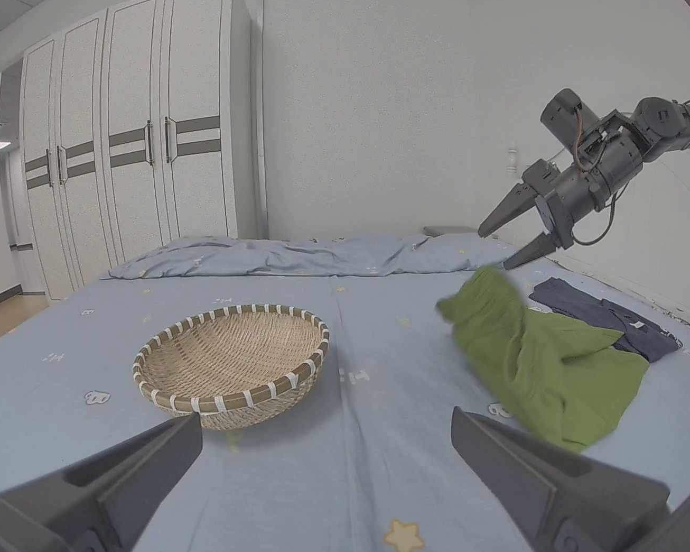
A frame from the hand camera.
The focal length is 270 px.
Q1. Camera-wise, the point at (246, 461) or the point at (456, 67), which is closer?
A1. The nearer to the camera, of the point at (246, 461) and the point at (456, 67), is the point at (246, 461).

Q2. For this photo, is the point at (185, 65) or the point at (481, 211) closer to the camera?
A2. Comparing how far the point at (185, 65) and the point at (481, 211) are from the camera, the nearer is the point at (185, 65).

Q3. How far from the camera would you say the point at (401, 311) is?
A3. The distance between the lens and the point at (401, 311) is 64 centimeters.

Q4. I'd like the distance from the camera to the point at (279, 202).
A4. The z-distance from the camera to the point at (279, 202) is 184 centimeters.

Q5. Where along the depth axis is the point at (148, 180), counting from the camera?
A5. The point at (148, 180) sits 121 centimeters from the camera.

